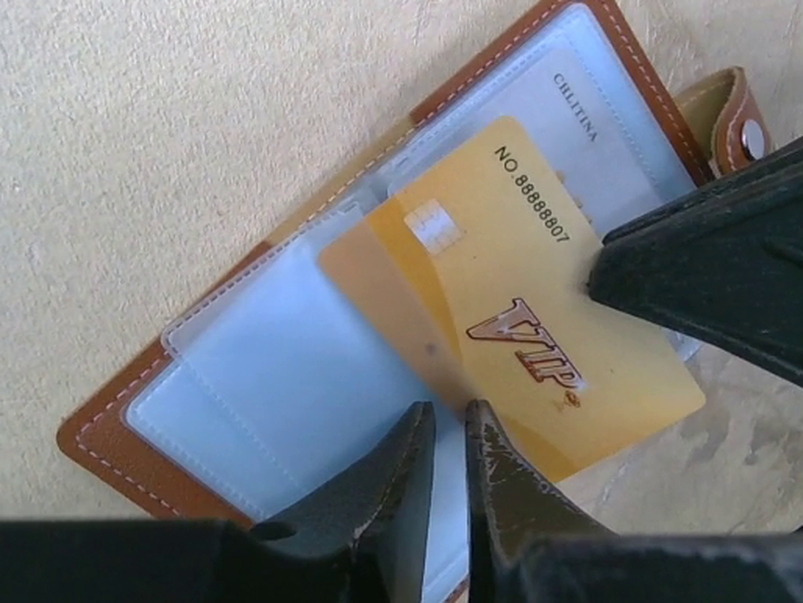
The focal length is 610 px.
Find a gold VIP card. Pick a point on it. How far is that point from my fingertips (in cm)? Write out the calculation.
Where the fingertips would meet: at (449, 414), depth ≈ 14.8 cm
Gold VIP card: at (466, 267), depth ≈ 13.3 cm
Forward = object depth - fingertip depth = 13.3 - 14.8 = -1.5 cm
Right of the fingertips ≈ 0.5 cm
Down from the fingertips ≈ -3.4 cm
Total distance = sqrt(forward^2 + right^2 + down^2) = sqrt((-1.5)^2 + 0.5^2 + (-3.4)^2) = 3.7 cm
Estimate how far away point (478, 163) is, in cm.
12.7
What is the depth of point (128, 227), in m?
0.123
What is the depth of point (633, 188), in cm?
16.0
